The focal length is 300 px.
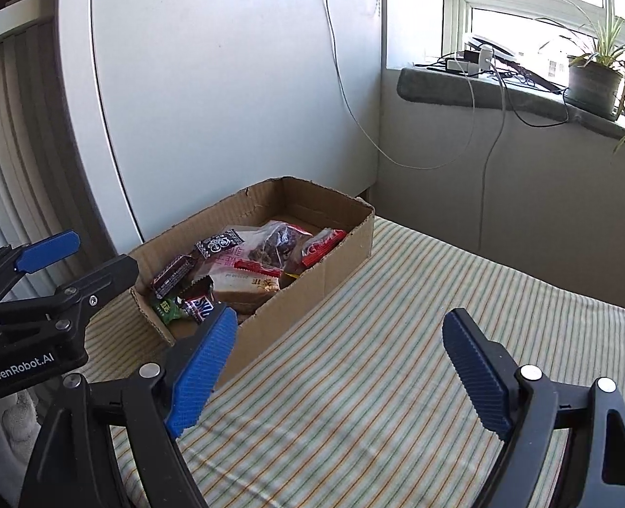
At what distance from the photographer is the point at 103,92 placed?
223mm

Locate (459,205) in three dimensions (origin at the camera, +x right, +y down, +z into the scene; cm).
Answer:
(35.3, -11.3, 65.2)

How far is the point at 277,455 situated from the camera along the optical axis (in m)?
0.185

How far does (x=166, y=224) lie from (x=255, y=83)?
0.237 m

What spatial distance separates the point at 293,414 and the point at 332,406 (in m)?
0.031

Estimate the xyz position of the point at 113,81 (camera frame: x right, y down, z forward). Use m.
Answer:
(-0.218, -0.174, 0.226)

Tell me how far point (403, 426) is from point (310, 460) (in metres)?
0.076

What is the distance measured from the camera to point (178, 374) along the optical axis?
7.3 centimetres

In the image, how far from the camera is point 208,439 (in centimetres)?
19.4

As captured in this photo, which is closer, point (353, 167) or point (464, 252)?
point (464, 252)

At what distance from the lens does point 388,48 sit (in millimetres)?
579

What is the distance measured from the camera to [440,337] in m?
0.262

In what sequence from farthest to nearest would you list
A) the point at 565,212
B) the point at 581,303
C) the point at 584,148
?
the point at 565,212 > the point at 584,148 > the point at 581,303

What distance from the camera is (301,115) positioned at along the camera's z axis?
483 mm

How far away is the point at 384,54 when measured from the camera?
22.94 inches

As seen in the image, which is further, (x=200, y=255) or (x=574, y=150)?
(x=574, y=150)

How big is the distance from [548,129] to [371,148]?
1.429 feet

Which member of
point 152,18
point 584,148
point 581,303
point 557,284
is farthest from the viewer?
point 557,284

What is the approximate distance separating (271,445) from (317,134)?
50.5 cm

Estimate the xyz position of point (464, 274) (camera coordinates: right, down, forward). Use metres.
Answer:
(0.179, 0.027, 0.322)

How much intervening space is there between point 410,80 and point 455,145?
0.185 metres

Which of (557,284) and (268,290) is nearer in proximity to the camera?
(268,290)

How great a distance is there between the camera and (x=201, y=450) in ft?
0.609
